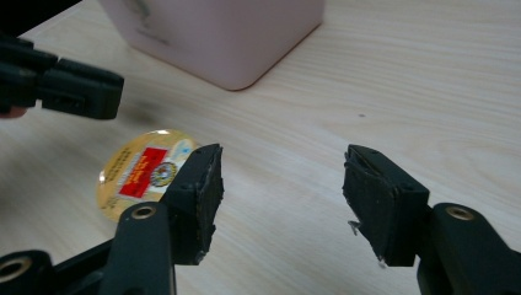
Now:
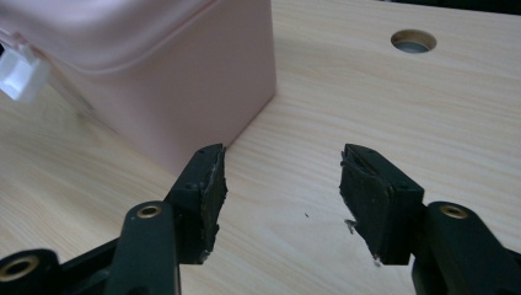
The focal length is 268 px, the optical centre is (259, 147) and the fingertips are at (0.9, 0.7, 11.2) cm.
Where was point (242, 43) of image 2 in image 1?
out of view
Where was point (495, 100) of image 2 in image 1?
out of view
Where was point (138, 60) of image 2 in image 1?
out of view
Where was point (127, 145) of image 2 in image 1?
[174, 68]
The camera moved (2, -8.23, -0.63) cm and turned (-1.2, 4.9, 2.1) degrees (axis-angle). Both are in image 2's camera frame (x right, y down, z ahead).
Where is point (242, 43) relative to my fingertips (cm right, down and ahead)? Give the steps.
Match in image 1: out of view, so can't triangulate
Depth by eye ≈ 20.7 cm
Right of the camera = (x - centre x) × depth / focal length = (242 - 259) × 20.7 / 268 = -1.3 cm
Down from the camera = (y - centre y) × depth / focal length = (43 - 147) × 20.7 / 268 = -8.0 cm
From the fingertips = (right, down, depth) - fingertips = (-1.3, -8.0, 20.7) - (0.9, 0.7, 11.2) = (-2.2, -8.7, 9.5) cm
If I closed now, would that point be between the fingertips? no
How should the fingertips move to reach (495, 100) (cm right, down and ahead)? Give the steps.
Match in image 1: out of view, so can't triangulate
Depth by eye ≈ 24.9 cm
Right of the camera ≈ 22.2 cm
Down from the camera ≈ -4.4 cm
From the fingertips = (right, down, depth) - fingertips = (22.2, -4.4, 24.9) - (0.9, 0.7, 11.2) = (21.3, -5.1, 13.7) cm
If I closed now, would that point be between the fingertips? no
